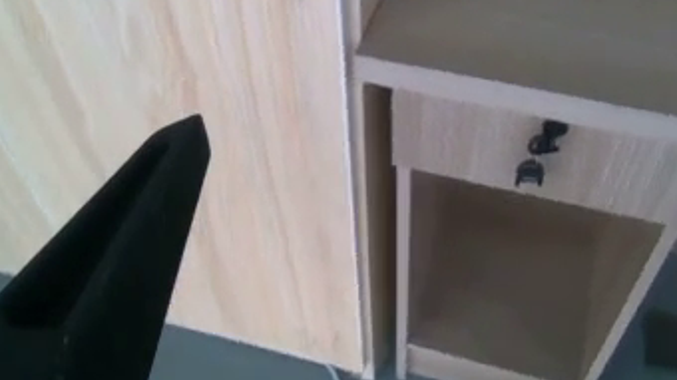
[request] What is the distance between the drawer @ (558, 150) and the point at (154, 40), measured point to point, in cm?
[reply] The vector from the drawer @ (558, 150) to the point at (154, 40) has a length of 37.5 centimeters.
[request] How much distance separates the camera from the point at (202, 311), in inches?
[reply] The z-distance from the camera to the point at (202, 311) is 40.6 inches.
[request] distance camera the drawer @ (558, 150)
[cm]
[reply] The drawer @ (558, 150) is at a depth of 54.8 centimeters.
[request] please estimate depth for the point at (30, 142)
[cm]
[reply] The range from the camera to the point at (30, 142) is 81.0 centimeters.
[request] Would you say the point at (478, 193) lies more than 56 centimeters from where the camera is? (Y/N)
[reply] Y.
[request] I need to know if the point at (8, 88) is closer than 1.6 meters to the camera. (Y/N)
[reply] Y.
